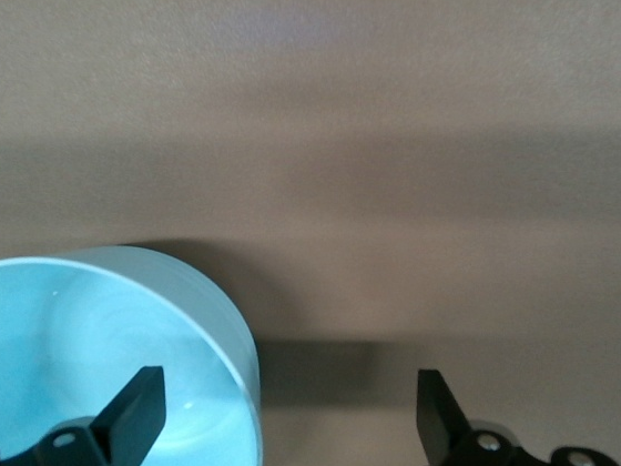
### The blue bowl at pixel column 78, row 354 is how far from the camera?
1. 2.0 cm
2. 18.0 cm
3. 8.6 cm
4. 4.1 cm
2

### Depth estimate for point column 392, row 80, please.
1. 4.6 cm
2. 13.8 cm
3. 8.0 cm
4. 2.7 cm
2

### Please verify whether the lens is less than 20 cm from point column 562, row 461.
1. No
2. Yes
2

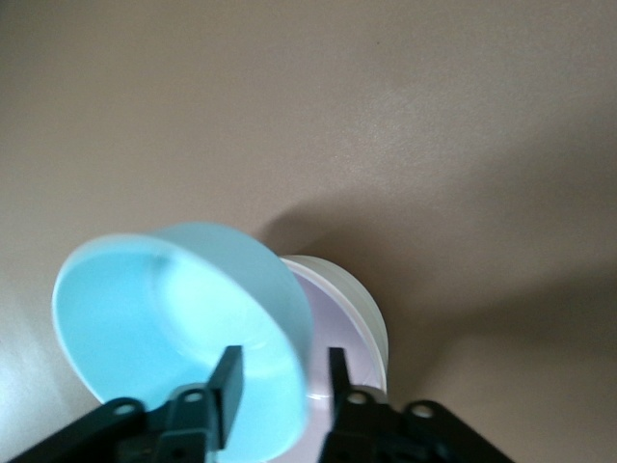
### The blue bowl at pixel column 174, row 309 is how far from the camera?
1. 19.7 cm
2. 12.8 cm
1

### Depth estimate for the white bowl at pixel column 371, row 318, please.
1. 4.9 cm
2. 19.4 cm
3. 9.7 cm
2

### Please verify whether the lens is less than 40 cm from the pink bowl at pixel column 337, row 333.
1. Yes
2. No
1

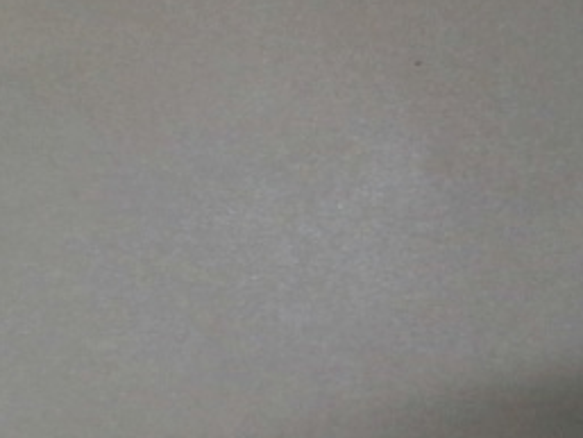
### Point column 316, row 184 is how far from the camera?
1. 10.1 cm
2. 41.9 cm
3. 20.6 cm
3

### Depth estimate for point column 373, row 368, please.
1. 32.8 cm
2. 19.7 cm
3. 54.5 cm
2

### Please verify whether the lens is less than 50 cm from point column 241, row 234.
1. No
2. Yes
2

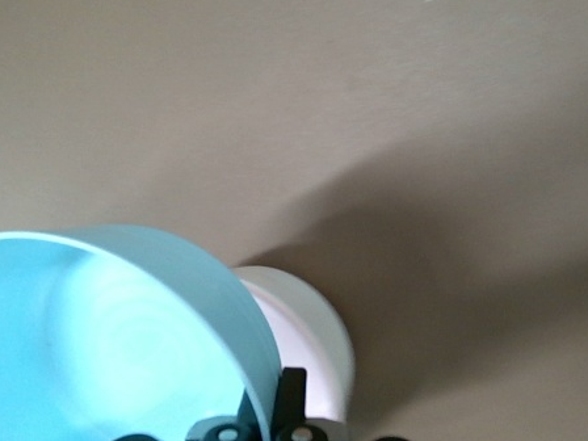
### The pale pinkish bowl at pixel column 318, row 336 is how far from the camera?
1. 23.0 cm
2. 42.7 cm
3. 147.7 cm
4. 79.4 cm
1

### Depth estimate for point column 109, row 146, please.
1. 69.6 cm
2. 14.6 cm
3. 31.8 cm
3

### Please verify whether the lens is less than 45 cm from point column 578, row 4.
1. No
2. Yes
2

